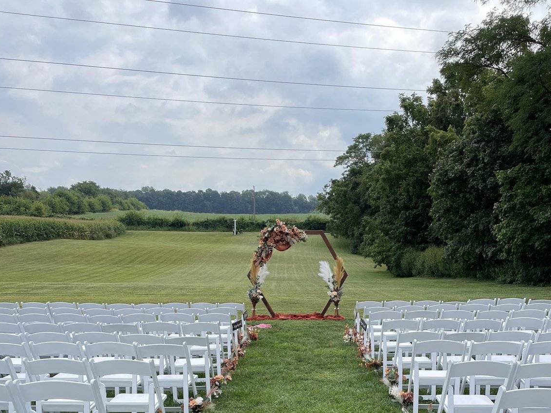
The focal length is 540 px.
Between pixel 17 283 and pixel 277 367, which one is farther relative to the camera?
pixel 17 283

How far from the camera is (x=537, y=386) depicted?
655cm

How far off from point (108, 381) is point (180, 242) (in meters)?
61.3

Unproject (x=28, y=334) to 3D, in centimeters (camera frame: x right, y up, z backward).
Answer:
(-312, -162, -690)

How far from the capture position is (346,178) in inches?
2699

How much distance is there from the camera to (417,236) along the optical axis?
39541 millimetres

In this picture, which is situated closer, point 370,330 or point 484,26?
point 370,330

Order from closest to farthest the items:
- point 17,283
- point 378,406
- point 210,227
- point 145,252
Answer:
1. point 378,406
2. point 17,283
3. point 145,252
4. point 210,227

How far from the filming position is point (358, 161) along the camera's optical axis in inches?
2791

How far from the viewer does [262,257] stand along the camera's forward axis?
48.9 feet

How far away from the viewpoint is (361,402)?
661cm

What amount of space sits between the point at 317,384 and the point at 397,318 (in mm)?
2201

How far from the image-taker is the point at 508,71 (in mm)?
24130

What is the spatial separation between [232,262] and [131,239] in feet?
72.9

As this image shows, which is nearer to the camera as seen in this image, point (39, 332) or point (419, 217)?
point (39, 332)

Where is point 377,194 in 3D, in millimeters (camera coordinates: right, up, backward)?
(8292, 982, -43564)

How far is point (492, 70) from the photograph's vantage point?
26.7 m

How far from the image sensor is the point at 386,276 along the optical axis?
37729mm

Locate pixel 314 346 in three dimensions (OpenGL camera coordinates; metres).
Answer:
(0.76, -2.72, -10.45)

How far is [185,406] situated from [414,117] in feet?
125

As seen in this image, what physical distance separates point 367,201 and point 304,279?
31394mm

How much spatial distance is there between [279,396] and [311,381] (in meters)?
0.87

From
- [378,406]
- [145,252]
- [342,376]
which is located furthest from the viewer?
[145,252]
